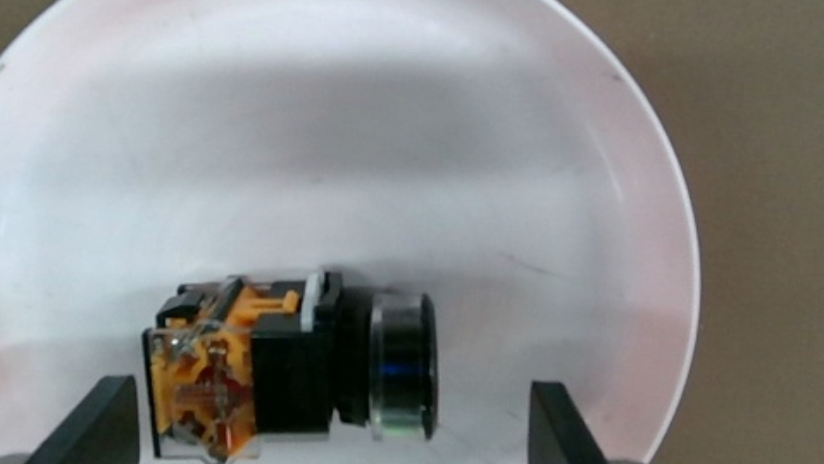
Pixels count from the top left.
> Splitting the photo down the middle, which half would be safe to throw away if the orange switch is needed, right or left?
Right
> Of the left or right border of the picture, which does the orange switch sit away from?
Right
